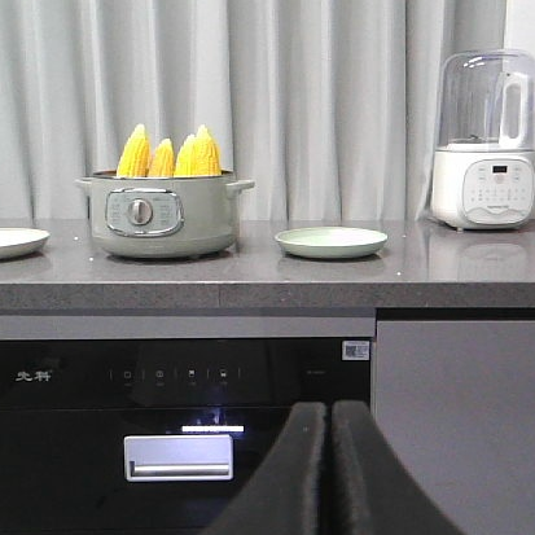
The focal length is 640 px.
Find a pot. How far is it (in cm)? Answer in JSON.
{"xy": [157, 213], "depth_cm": 94.9}
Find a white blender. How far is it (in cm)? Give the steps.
Location: (485, 154)
Edges: (482, 227), (486, 51)
Apparent span = √((486 - 482)² + (227 - 51)²) = 176 px
Real span ≈ 36.2 cm
Depth = focal length × real span / apparent span = 640 × 36.2 / 176 = 131.6 cm
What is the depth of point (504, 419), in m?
0.976
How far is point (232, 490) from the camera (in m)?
1.006
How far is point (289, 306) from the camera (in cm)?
93.9
